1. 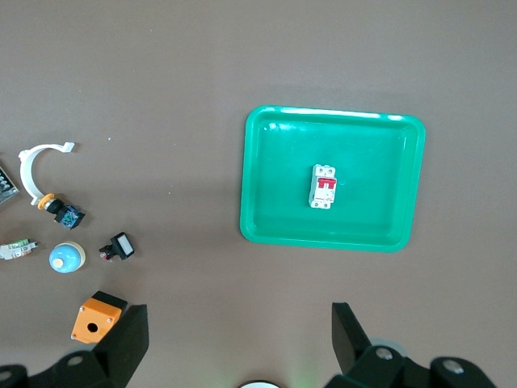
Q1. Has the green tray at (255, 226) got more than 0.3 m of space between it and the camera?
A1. Yes.

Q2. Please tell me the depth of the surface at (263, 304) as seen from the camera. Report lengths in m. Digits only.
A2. 0.667

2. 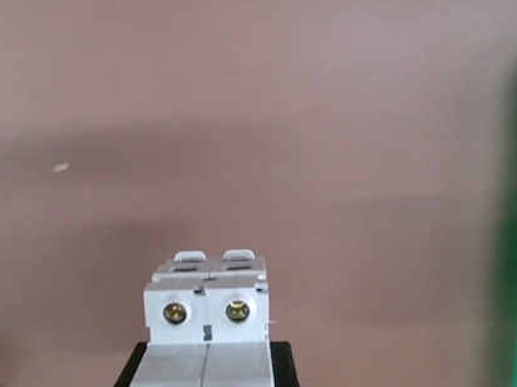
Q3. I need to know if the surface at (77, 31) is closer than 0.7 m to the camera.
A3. Yes.

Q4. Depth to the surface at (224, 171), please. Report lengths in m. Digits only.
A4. 0.284

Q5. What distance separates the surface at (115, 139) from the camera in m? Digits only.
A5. 0.279

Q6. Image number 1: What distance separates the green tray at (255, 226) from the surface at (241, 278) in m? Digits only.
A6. 0.119

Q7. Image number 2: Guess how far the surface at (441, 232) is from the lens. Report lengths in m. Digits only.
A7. 0.293

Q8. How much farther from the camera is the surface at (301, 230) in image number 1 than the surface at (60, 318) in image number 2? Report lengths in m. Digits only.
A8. 0.332

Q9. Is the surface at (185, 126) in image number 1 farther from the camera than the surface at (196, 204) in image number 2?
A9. Yes.

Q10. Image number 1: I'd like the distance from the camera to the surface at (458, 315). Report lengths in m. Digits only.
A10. 0.657

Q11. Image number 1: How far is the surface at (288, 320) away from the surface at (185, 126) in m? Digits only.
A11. 0.456

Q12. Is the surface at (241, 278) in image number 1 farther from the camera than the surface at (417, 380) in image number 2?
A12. Yes.

